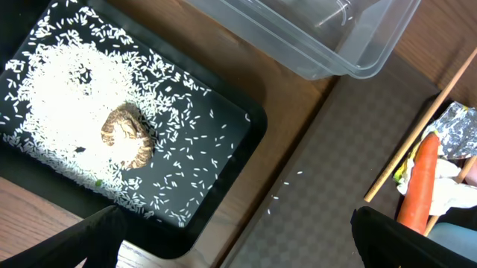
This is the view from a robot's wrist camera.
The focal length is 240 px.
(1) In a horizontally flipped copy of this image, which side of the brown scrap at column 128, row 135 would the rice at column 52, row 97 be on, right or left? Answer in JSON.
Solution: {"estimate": "right"}
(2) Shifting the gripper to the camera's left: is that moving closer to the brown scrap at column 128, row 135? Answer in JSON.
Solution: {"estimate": "yes"}
